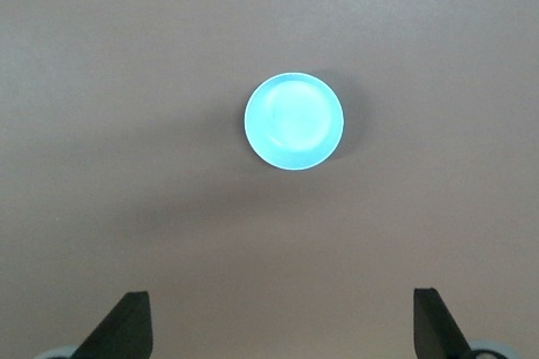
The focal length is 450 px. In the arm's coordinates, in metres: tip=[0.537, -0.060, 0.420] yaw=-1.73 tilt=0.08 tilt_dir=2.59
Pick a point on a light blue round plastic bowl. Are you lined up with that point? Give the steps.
Light blue round plastic bowl: at (292, 112)
Going straight down, the gripper lands at: (310, 118)
Offset right in the image ≈ -0.024 m
Offset up in the image ≈ 0.008 m
Image right, in the arm's axes = (cos(yaw), sin(yaw)) = (cos(-1.73), sin(-1.73)) = (-0.159, -0.987)
Image up, in the arm's axes = (-sin(yaw), cos(yaw)) = (0.987, -0.159)
Move = offset right · image right + offset up · image up = -0.024 · (-0.159, -0.987) + 0.008 · (0.987, -0.159) = (0.012, 0.022) m
Goal = tip + move = (0.537, -0.060) + (0.012, 0.022) = (0.549, -0.038) m
Length of the move = √(0.012² + 0.022²) = 0.025 m
Lined up (within 0.02 m)? 0.025 ≥ 0.02, so no
